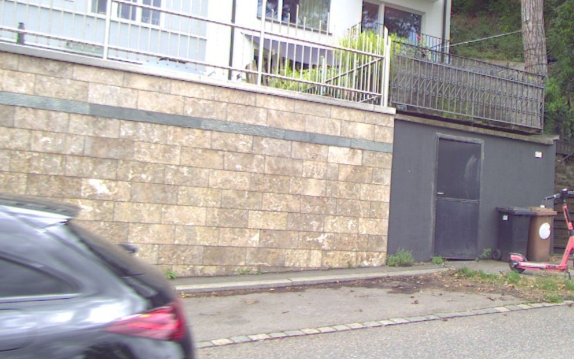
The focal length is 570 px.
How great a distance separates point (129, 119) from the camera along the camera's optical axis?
750 cm

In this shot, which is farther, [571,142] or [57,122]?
[571,142]

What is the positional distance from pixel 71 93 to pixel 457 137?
6171 millimetres

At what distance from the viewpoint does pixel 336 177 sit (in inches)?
341

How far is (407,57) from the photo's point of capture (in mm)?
9538

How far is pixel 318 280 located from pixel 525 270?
3.16m

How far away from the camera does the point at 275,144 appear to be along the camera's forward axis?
8.28 m

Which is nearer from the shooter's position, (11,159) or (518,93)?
(11,159)

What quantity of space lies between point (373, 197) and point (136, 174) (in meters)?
3.64

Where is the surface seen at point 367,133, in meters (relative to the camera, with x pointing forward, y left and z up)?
(8.93, -1.28, 0.69)

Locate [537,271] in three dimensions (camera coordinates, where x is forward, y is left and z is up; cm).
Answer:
(815, -368, -130)

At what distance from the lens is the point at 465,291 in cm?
728

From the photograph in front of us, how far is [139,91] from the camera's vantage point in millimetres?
7532

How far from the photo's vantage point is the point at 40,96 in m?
7.03

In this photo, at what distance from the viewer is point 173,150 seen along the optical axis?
7.67m

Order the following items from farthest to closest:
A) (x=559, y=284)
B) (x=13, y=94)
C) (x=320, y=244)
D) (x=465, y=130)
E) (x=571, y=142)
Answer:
(x=571, y=142) > (x=465, y=130) > (x=320, y=244) > (x=559, y=284) > (x=13, y=94)

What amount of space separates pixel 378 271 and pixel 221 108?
10.5ft

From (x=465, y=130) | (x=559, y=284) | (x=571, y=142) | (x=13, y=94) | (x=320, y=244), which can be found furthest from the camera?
(x=571, y=142)

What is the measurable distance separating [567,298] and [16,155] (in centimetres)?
696

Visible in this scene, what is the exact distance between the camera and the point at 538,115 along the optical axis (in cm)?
1296

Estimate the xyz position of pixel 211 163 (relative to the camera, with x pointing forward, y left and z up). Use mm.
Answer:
(7909, 1037, 215)

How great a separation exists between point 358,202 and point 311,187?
87 cm

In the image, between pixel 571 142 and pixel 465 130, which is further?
pixel 571 142
